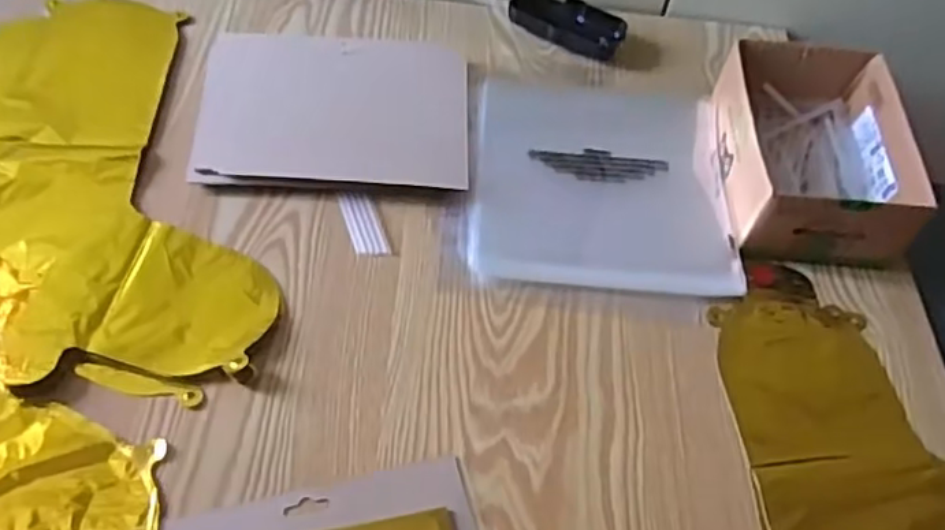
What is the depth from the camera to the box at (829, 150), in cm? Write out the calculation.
Edge pixels: (823, 46), (824, 264)
Physical span across the line of sight ≈ 17.4 cm
Apparent span = √((824 - 823)² + (264 - 46)²) = 218 px
Focal length ≈ 790 px
Depth = focal length · physical span / apparent span = 790 · 17.4 / 218 = 63.1 cm
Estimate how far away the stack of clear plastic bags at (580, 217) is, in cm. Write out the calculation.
Edge pixels: (468, 205), (727, 207)
Physical span across the line of sight ≈ 21.0 cm
Apparent span = √((727 - 468)² + (207 - 205)²) = 259 px
Depth = focal length · physical span / apparent span = 790 · 21.0 / 259 = 64.1 cm
